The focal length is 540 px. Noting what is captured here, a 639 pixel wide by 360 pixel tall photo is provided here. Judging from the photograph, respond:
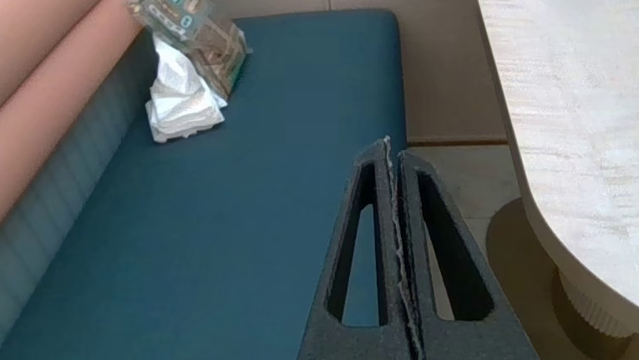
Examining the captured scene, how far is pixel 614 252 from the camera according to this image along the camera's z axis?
13.08 inches

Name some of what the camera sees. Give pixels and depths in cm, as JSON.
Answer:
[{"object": "blue bench seat", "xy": [220, 228], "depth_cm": 85.2}]

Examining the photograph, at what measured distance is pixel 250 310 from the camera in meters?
0.723

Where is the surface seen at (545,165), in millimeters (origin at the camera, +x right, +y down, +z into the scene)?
(171, -11, 402)

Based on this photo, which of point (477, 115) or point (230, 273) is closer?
point (230, 273)

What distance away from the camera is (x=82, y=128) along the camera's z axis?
945 millimetres

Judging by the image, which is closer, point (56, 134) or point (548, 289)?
point (56, 134)

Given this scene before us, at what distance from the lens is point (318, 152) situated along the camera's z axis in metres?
0.978

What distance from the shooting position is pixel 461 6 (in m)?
1.461

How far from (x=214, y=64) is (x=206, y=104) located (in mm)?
114

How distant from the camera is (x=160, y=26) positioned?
1.050 meters

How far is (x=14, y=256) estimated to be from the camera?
77.8cm

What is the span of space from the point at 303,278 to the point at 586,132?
1.450ft

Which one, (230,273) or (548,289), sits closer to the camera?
(230,273)

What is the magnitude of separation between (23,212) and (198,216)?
0.822ft

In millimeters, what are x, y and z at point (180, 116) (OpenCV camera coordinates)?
(-265, -123, 1044)

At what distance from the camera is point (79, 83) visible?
85.6cm

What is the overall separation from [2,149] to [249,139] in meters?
0.434
